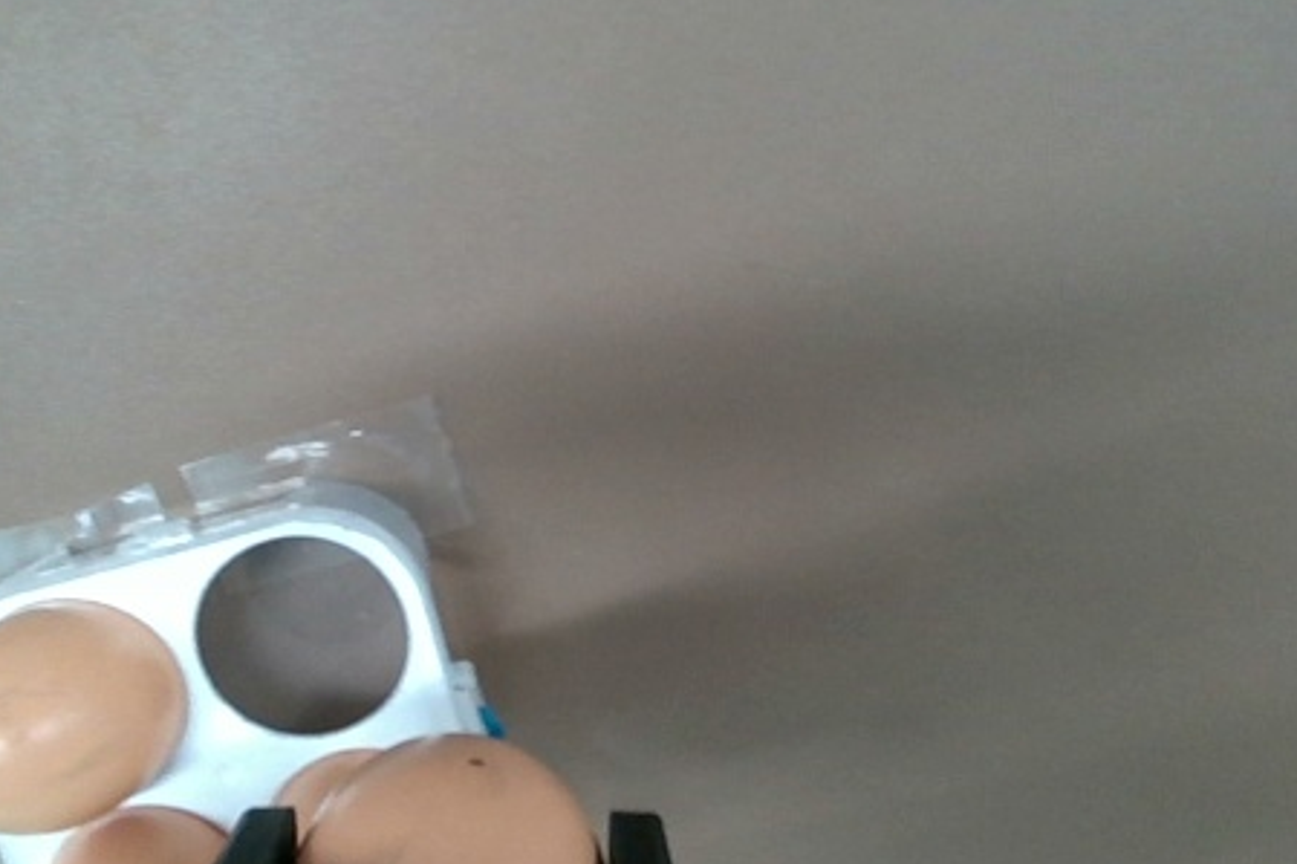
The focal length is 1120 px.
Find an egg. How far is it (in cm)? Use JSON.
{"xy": [56, 715], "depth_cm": 19.3}
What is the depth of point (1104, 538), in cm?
25.3
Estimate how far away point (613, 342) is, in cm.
24.1
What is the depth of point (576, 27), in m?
0.228
